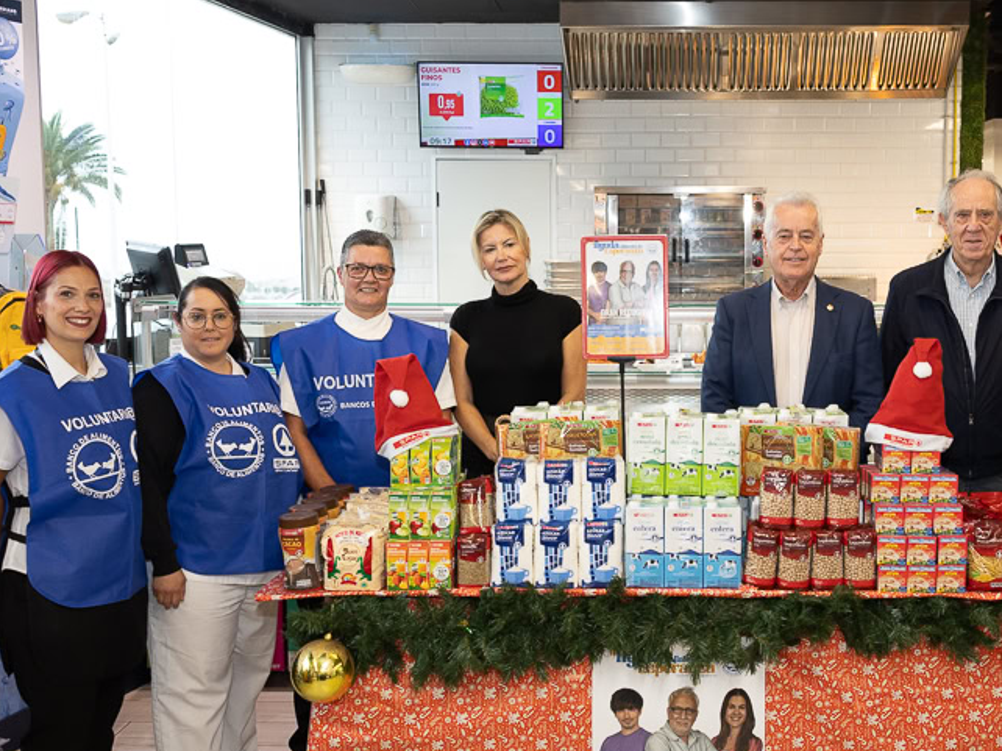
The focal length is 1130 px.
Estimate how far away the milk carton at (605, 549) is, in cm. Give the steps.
Endpoints: (601, 519), (600, 587)
Actual size ≈ 17.2 cm
Apparent size = sqrt((601 - 600)^2 + (587 - 519)^2) = 68 px
Depth = focal length * actual size / apparent size = 1130 * 17.2 / 68 = 285.8 cm
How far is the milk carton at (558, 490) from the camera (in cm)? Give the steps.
Endpoints: (560, 458), (560, 522)
Actual size ≈ 15.8 cm
Apparent size = 522 - 458 = 64 px
Depth = focal length * actual size / apparent size = 1130 * 15.8 / 64 = 279.0 cm
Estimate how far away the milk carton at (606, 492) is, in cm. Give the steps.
Endpoints: (604, 457), (603, 520)
Actual size ≈ 15.9 cm
Apparent size = sqrt((604 - 603)^2 + (520 - 457)^2) = 63 px
Depth = focal length * actual size / apparent size = 1130 * 15.9 / 63 = 285.2 cm
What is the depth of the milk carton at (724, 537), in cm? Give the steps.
Endpoints: (724, 497), (723, 588)
Actual size ≈ 23.0 cm
Apparent size = sqrt((724 - 723)^2 + (588 - 497)^2) = 91 px
Depth = focal length * actual size / apparent size = 1130 * 23.0 / 91 = 285.6 cm
